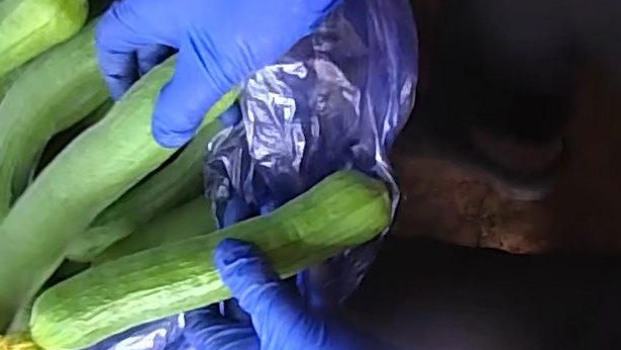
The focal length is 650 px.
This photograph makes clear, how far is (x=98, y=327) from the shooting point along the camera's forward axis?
32.1 cm

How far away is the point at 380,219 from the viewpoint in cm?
35.4

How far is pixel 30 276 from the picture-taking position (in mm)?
347

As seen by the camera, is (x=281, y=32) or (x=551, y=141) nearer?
(x=281, y=32)

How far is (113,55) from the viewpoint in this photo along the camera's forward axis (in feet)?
1.110

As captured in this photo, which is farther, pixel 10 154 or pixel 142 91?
pixel 10 154

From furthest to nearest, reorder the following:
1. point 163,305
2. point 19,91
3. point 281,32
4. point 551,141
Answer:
1. point 551,141
2. point 19,91
3. point 163,305
4. point 281,32

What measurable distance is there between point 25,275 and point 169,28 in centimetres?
15.9

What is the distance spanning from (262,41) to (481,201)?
0.525 meters

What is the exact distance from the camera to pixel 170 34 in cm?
31.0

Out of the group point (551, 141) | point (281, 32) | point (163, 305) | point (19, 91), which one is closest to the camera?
point (281, 32)

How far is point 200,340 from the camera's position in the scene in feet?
1.145

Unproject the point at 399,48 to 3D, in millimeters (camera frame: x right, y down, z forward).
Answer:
(45, -66, 352)

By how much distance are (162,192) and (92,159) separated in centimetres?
9.0

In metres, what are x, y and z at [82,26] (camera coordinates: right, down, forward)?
(-0.133, -0.086, 0.371)

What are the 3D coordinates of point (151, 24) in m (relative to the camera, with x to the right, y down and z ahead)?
(-0.076, -0.072, 0.309)

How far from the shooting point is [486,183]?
30.39 inches

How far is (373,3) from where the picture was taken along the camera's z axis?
0.345 m

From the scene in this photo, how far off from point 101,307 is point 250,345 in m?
0.078

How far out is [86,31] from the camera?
0.374 m

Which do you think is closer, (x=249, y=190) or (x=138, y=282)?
(x=138, y=282)

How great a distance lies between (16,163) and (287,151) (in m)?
0.168

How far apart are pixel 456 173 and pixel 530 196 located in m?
0.082
